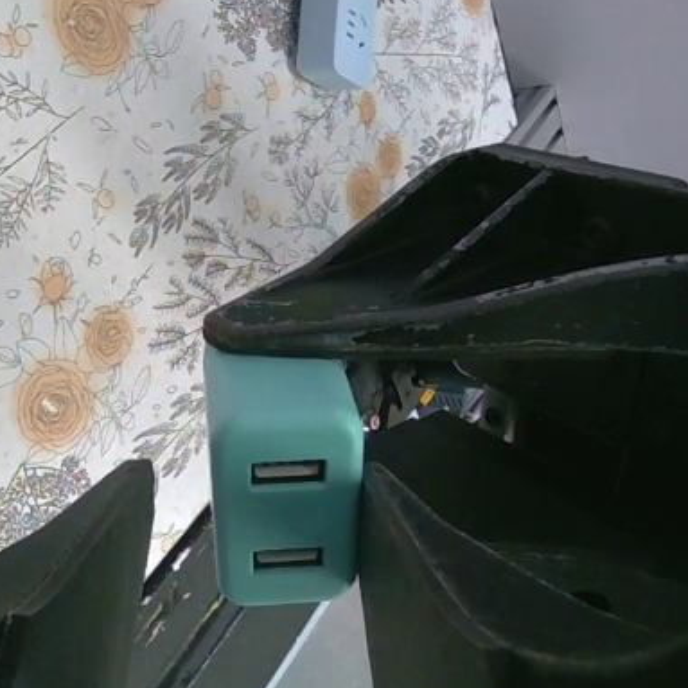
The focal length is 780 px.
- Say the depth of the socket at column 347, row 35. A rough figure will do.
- About 440mm
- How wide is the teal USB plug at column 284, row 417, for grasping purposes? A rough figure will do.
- About 25mm
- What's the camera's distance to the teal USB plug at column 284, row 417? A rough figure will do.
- About 126mm
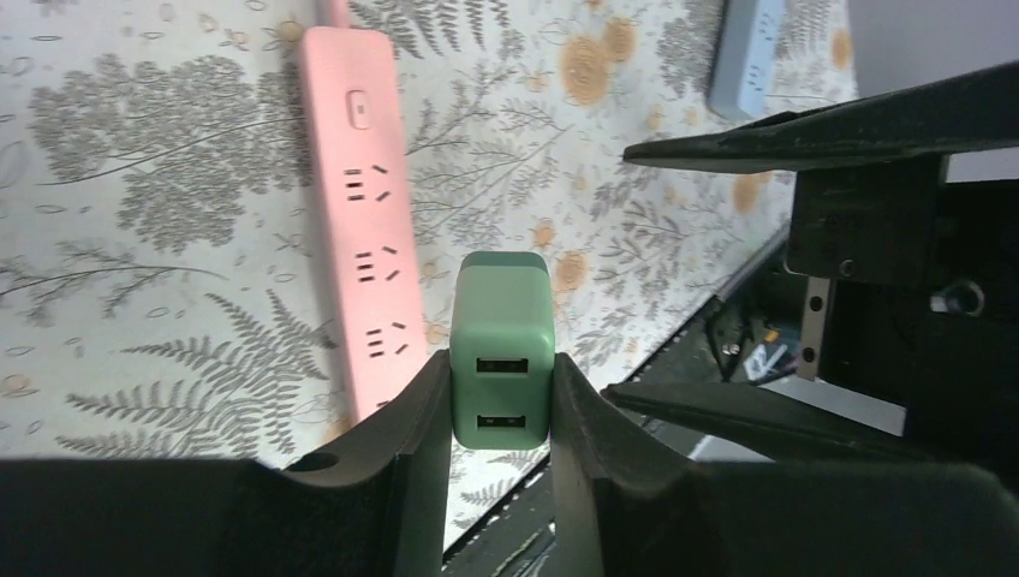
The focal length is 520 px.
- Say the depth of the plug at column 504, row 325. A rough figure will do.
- About 122mm
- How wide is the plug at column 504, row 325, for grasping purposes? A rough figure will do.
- About 25mm
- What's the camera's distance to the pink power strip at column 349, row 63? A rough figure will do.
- About 249mm
